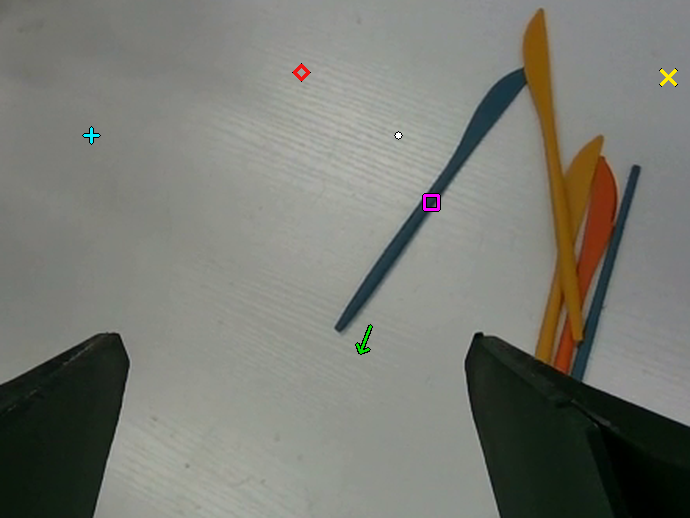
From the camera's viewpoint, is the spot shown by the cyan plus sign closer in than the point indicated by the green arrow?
no
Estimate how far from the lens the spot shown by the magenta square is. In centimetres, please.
35.5 cm
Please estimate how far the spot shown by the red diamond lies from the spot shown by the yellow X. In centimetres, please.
20.5 cm
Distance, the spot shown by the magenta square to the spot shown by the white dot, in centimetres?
4.6 cm
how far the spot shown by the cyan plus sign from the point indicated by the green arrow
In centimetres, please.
23.7 cm
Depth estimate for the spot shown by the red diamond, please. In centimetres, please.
38.5 cm
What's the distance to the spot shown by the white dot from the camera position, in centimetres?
36.7 cm
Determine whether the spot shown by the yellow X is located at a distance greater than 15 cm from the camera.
yes
